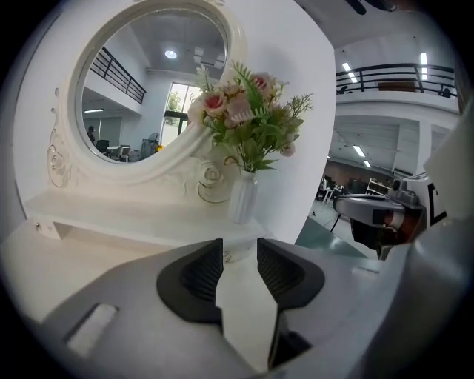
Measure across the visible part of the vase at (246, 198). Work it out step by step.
Real size ≈ 5.5 cm
Opposite edges: (231, 195), (255, 200)
Size in pixels = √((255 − 231)² + (200 − 195)²) = 25 px
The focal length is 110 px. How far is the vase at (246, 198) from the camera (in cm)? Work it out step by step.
Depth = focal length × real size / size in pixels = 110 × 5.5 / 25 = 24.2 cm
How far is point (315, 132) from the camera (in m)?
0.45
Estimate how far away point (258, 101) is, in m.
0.13
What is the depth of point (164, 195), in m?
0.26
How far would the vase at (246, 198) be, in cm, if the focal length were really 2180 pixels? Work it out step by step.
Depth = focal length × real size / size in pixels = 2180 × 5.5 / 25 = 479.6 cm
